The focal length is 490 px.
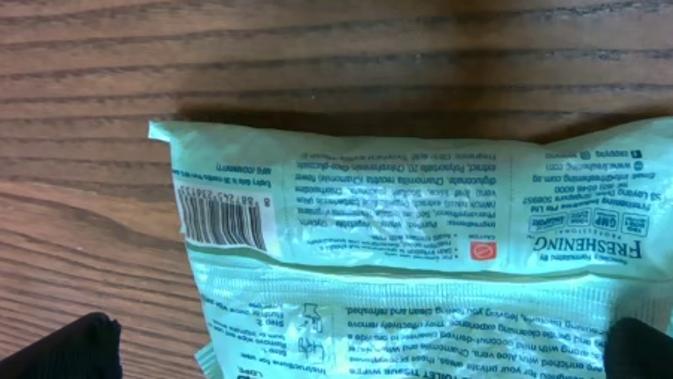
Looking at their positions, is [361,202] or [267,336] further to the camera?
[267,336]

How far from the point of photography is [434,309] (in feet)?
0.351

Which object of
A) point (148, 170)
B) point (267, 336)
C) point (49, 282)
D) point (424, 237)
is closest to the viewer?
point (424, 237)

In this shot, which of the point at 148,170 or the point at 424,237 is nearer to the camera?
the point at 424,237

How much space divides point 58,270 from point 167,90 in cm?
7.9

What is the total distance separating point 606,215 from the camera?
8.8cm

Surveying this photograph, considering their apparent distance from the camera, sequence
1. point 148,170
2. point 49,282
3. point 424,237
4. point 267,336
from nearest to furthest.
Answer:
point 424,237
point 267,336
point 148,170
point 49,282

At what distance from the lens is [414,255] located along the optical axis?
10.3cm

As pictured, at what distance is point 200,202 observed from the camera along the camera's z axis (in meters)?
0.115

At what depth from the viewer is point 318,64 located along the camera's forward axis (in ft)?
0.390

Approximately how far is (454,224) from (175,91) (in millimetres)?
83

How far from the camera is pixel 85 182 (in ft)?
0.497

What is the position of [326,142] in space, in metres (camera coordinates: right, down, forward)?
(-0.002, -0.010, 0.107)

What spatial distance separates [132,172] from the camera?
0.478 feet

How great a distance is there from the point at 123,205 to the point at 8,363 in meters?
0.079

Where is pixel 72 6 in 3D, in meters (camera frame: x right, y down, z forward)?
(-0.070, -0.049, 0.132)

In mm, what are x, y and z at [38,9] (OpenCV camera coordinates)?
(-81, -49, 135)

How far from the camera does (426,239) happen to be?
0.100 meters

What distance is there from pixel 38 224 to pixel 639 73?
0.178m

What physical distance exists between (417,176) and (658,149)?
1.77 inches

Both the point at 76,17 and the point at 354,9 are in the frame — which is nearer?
the point at 354,9

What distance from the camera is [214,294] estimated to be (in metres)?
0.123

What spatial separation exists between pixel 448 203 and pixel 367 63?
0.041 metres
